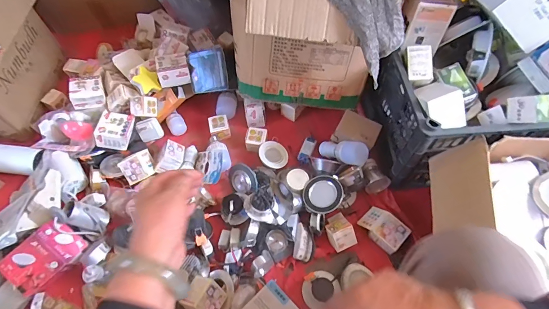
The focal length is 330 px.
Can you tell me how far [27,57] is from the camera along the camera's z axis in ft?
3.17

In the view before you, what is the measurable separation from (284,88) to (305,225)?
1.145 ft

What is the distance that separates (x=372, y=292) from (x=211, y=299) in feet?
1.66

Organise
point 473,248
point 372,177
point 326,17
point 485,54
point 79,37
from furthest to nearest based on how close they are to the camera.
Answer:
point 79,37, point 372,177, point 485,54, point 326,17, point 473,248

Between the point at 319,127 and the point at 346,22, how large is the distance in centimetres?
40.4

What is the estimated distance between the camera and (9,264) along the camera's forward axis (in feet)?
2.39

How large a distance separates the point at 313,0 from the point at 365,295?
54.2 cm

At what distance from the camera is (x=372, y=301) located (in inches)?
10.06

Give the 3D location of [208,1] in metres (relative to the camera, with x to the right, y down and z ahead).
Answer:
(-0.209, -0.485, 1.043)

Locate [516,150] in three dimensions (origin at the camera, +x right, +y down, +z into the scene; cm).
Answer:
(51.1, -0.8, 69.2)

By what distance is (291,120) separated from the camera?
100.5 cm

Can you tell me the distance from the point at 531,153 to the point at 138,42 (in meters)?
1.16

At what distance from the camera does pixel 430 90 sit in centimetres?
68.3

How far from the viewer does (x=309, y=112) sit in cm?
101.0

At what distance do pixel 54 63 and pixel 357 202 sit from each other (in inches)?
41.62

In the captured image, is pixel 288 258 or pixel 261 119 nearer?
pixel 288 258

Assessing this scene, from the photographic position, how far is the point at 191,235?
0.77m

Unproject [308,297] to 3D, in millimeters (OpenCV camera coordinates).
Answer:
(77, 330, 757)

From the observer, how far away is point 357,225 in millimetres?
814

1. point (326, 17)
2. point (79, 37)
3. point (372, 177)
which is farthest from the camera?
point (79, 37)

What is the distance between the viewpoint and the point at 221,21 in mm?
1100

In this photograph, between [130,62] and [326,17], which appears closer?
[326,17]
